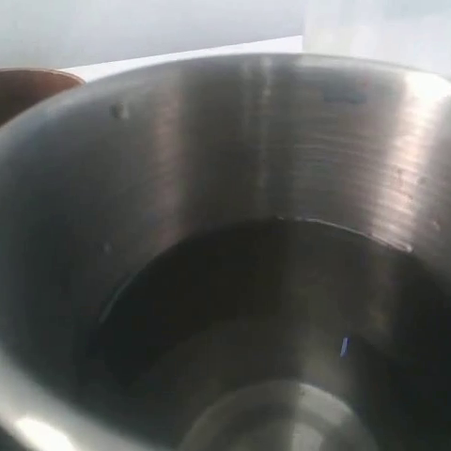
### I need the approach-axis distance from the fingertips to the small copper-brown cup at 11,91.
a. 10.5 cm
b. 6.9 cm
a. 10.5 cm

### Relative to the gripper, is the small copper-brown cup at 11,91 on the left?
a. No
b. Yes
b. Yes

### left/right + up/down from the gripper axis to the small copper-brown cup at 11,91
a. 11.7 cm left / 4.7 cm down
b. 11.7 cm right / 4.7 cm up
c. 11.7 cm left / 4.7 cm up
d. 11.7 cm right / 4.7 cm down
c. 11.7 cm left / 4.7 cm up

